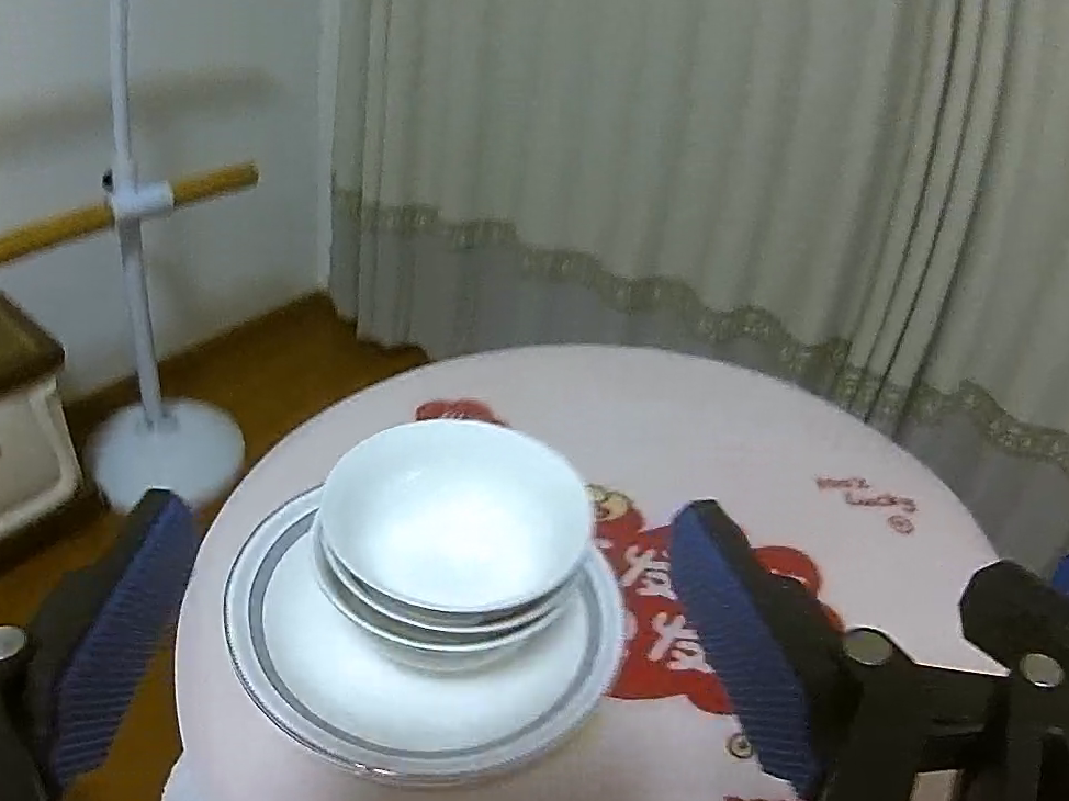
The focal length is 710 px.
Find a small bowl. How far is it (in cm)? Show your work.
Pixel: (470, 520)
Opposite edges: (324, 486), (586, 548)
Apparent size = √((586 - 324)² + (548 - 486)²) = 269 px
Actual size ≈ 12.9 cm
Depth = focal length · actual size / apparent size = 710 · 12.9 / 269 = 34.0 cm
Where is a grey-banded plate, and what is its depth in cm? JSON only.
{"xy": [397, 723], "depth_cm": 30.9}
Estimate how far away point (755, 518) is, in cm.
48.8
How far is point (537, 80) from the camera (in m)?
1.431
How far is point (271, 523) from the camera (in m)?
0.420
